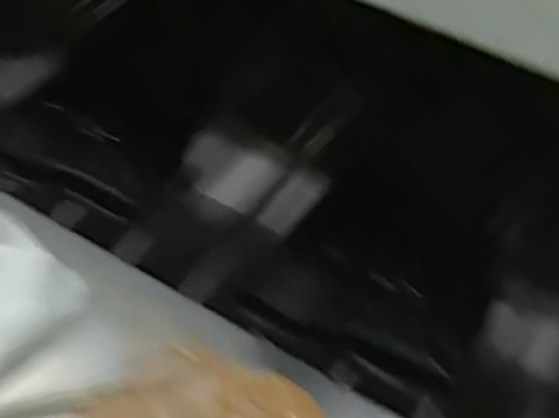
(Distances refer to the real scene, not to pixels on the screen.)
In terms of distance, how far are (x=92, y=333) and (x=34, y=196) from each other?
169mm

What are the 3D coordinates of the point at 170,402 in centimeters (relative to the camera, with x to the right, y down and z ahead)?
(-6.7, 12.0, 51.6)

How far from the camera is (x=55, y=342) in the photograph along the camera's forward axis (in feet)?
1.791

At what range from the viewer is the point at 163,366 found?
534 mm

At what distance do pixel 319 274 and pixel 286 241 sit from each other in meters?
0.038

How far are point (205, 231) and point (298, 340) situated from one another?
116 mm

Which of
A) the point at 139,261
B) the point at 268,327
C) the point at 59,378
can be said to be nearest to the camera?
the point at 59,378

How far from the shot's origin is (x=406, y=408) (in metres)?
0.574

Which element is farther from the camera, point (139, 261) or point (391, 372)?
point (139, 261)

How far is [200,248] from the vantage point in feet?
2.108

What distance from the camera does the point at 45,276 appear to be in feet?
1.835

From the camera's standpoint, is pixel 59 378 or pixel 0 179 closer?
pixel 59 378

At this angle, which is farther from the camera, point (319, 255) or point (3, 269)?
point (319, 255)

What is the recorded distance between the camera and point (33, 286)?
556 mm

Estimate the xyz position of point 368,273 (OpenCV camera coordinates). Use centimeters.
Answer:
(6.4, 4.6, 60.7)

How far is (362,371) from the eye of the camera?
581mm

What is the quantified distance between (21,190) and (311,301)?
0.253m

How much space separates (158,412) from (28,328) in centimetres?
10.9

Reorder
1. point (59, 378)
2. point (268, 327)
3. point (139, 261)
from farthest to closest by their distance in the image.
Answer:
point (139, 261) → point (268, 327) → point (59, 378)

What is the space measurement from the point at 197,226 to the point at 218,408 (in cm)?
16.8

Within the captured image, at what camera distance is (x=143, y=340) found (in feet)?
1.796

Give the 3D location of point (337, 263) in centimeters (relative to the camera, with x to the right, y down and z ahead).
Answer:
(4.2, 3.9, 61.3)

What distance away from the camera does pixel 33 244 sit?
0.566 m
